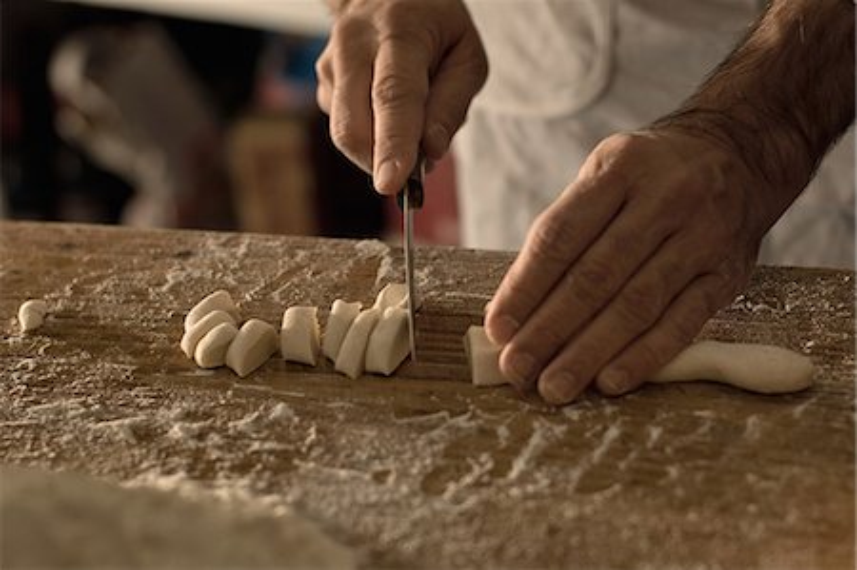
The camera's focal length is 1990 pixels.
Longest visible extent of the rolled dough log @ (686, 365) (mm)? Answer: 198 mm
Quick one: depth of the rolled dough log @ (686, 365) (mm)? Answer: 1152 mm
